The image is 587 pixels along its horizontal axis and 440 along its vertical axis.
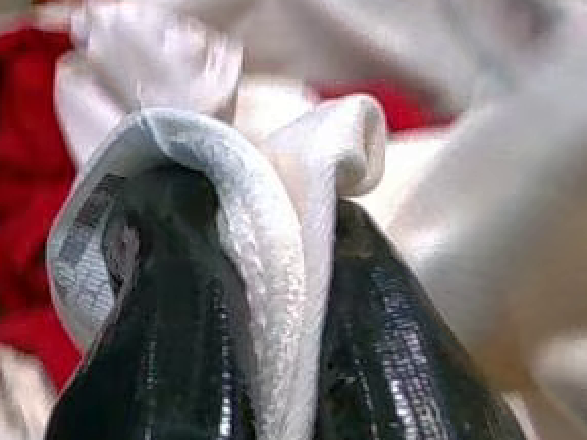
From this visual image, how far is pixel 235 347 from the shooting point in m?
0.065

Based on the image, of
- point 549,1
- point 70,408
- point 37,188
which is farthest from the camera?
point 549,1

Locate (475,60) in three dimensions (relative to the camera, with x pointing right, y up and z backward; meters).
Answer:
(0.100, 0.089, -0.467)

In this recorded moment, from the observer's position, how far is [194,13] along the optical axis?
437 mm

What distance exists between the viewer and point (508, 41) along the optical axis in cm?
45.7

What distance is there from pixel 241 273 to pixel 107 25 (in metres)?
0.297

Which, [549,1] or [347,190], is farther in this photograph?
[549,1]

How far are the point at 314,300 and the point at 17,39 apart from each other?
0.312 metres

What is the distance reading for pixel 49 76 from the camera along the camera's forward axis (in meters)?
0.339

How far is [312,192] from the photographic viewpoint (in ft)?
0.271

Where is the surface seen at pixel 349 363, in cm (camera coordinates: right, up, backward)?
(0.4, -1.1, -6.7)

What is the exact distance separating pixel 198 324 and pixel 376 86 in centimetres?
41.0

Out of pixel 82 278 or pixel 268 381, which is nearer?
pixel 268 381

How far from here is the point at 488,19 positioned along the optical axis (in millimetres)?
461

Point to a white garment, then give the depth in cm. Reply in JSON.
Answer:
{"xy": [239, 161], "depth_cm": 8.2}

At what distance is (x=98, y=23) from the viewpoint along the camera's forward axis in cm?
34.7

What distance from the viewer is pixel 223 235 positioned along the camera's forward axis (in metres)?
0.077
